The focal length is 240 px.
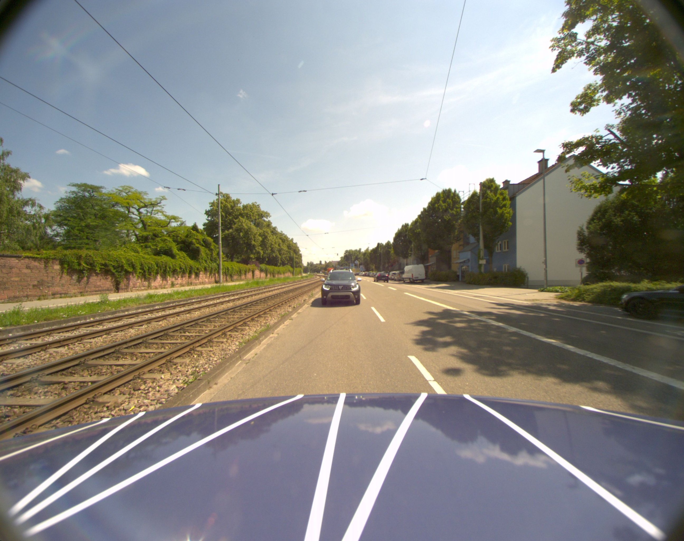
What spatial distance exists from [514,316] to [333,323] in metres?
6.36

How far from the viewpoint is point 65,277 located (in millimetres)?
12430

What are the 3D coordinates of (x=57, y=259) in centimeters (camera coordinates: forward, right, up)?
(1207, -1438, 69)

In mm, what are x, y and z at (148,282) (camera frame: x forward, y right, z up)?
(17756, -14416, -681)

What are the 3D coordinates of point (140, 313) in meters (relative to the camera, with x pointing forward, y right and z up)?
(10.00, -8.45, -1.67)

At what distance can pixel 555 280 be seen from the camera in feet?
81.2

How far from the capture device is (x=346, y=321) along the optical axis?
803 cm

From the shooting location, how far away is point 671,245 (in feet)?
39.2

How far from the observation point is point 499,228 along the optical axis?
2322 cm

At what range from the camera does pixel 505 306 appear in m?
11.3

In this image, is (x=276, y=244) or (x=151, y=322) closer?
(x=151, y=322)

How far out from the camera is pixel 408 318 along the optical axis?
8.40 metres

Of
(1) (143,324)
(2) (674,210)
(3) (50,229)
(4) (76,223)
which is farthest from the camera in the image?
(4) (76,223)

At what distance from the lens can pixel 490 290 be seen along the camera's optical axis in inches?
799

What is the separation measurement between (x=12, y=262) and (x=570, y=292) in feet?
88.0

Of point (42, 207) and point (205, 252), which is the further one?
point (42, 207)

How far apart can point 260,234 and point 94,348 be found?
42.8m

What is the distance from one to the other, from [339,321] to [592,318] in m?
8.82

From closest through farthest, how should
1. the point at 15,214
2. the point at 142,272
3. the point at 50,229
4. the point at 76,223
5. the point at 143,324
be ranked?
1. the point at 143,324
2. the point at 142,272
3. the point at 15,214
4. the point at 50,229
5. the point at 76,223

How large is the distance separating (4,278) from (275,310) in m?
11.5

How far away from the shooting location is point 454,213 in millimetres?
32780

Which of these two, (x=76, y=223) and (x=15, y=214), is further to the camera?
(x=76, y=223)

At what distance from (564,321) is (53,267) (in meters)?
22.0
